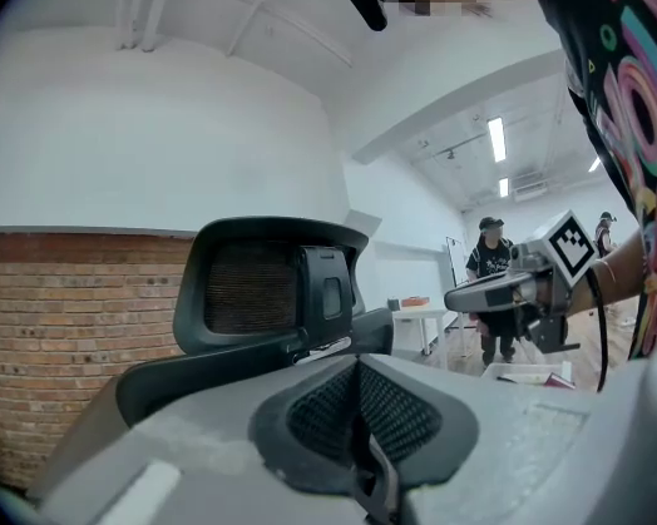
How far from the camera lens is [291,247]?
0.782ft

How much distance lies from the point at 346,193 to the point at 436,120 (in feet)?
2.682

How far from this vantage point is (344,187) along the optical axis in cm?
125.7

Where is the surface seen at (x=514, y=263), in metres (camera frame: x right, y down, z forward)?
(0.240, 0.003, 0.177)

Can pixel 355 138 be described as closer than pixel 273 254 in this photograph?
No

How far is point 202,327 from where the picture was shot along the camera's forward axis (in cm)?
22.1

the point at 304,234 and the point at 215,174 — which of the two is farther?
the point at 215,174

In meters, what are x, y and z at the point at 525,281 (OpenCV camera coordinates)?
(0.213, 0.023, 0.140)

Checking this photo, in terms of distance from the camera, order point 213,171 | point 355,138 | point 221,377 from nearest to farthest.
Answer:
1. point 221,377
2. point 213,171
3. point 355,138

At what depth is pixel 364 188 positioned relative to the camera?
1.375 meters

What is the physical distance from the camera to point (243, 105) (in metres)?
1.086

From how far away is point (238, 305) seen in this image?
0.777ft

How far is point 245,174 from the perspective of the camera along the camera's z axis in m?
1.059

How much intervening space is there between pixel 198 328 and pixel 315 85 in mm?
2244

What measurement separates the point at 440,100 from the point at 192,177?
1495 mm

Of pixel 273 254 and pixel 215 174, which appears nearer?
pixel 273 254

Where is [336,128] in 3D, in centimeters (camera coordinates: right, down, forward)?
(4.8, -120.5, 147.1)

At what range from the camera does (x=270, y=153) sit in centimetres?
117.9

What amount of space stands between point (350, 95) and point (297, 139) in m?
0.662

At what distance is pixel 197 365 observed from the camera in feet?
0.554

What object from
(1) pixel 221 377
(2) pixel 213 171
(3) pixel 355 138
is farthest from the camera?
(3) pixel 355 138

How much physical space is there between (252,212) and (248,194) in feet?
0.368

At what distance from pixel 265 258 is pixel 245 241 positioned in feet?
0.108
